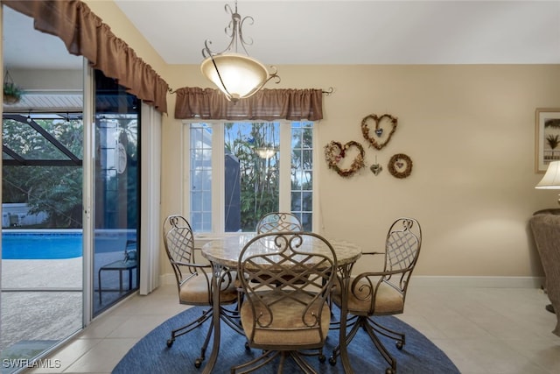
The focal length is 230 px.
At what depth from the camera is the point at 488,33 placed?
2.41 m

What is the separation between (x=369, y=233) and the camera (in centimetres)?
291

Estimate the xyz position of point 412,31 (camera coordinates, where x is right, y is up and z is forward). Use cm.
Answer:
(136, 158, 236)

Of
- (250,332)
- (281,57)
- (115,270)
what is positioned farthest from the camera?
(281,57)

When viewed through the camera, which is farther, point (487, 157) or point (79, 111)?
point (487, 157)

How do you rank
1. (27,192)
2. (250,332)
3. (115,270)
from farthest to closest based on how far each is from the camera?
(115,270)
(27,192)
(250,332)

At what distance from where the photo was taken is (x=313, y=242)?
1854 millimetres

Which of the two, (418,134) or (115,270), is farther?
(418,134)

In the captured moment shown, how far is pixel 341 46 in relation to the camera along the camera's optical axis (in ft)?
8.49

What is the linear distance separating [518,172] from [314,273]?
133 inches

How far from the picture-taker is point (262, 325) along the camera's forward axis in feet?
3.96

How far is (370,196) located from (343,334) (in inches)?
72.8

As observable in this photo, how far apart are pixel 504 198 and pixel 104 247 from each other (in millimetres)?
4557

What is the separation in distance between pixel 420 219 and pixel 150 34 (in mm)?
3745

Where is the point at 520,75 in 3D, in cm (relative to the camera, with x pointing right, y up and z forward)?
(304, 141, 292)

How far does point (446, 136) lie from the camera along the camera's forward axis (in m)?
2.92

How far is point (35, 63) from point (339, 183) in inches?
119

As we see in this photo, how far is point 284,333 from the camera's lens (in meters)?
1.18

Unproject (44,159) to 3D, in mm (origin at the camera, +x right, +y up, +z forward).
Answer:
(-1977, 227, 1934)

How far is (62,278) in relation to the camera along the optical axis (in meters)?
2.66

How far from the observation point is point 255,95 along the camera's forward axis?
2.79 metres

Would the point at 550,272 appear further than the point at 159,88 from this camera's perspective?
No

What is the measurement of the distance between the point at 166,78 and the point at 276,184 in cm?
194
